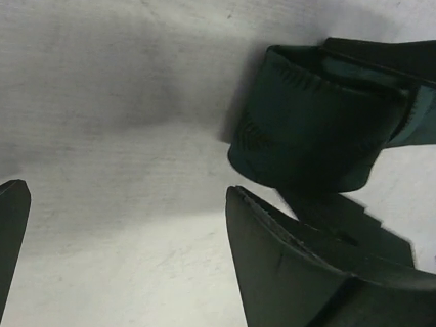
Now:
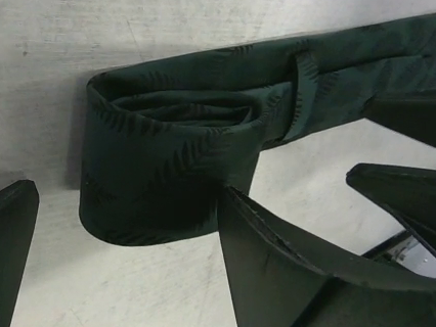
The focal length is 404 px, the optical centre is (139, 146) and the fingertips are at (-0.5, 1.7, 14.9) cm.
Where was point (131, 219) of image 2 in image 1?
[283, 164]
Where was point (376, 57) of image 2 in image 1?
out of view
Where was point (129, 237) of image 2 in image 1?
[276, 180]
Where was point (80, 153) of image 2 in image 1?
[240, 108]
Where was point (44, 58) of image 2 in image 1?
[240, 24]
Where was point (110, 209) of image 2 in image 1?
[266, 154]
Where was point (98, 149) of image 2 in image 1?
[270, 104]
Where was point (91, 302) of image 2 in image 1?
[195, 249]
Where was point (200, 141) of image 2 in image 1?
[362, 106]
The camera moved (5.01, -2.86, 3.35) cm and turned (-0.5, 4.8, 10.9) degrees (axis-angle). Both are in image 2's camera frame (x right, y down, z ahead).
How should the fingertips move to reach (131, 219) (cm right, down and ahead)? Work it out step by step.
Match in image 1: (283, 164)
Lens distortion: small
Without the rotation = (283, 164) rotated by (0.5, -4.8, -10.9) degrees = (247, 136)
Disparity in x = 247 - 131 = 116 px
Pixels from centre = 247 - 139 = 108 px
Depth = (focal length · move right - pixels from centre · move ahead) / disparity = (404 · 5.01 - 108 · 3.35) / 116 = (2024.04 - 361.8) / 116 = 1662.24 / 116 = 14.3 cm
Right of the camera = (x - centre x) · depth / focal length = (131 - 139) · 14.3 / 404 = -0.3 cm
Down from the camera = (y - centre y) · depth / focal length = (219 - 146) · 14.3 / 404 = 2.6 cm
Offset = (right, down, depth) - fingertips = (-0.3, 2.6, 14.3) - (-0.5, 1.7, 14.9) = (0.2, 0.9, -0.6) cm
Between the fingers? yes
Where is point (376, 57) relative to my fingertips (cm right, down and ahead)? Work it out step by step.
Match in image 1: out of view, so can't triangulate
Depth ≈ 26.4 cm
Right of the camera ≈ 15.7 cm
Down from the camera ≈ -5.9 cm
Offset = (right, down, depth) - fingertips = (15.7, -5.9, 26.4) - (-0.5, 1.7, 14.9) = (16.2, -7.6, 11.5) cm
Between the fingers? no
